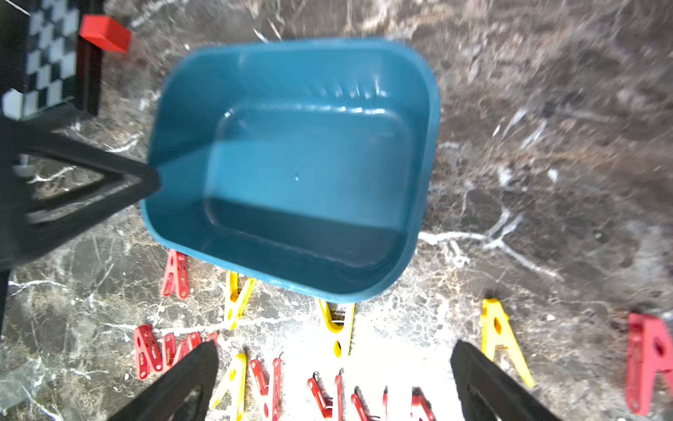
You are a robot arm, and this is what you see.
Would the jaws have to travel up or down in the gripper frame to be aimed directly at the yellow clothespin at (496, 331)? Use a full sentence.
In the gripper frame, pointing straight at the yellow clothespin at (496, 331) requires the gripper to move down.

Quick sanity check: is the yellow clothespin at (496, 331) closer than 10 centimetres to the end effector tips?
nope

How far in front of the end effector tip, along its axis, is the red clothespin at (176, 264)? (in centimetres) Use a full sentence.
Only counting the approach direction, the red clothespin at (176, 264) is forward of the fingertip plane by 15.5 centimetres.

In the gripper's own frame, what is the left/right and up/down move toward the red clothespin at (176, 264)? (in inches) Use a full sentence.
To line the gripper up with the red clothespin at (176, 264) in its own frame, it should move 7.1 inches left and 3.1 inches down.

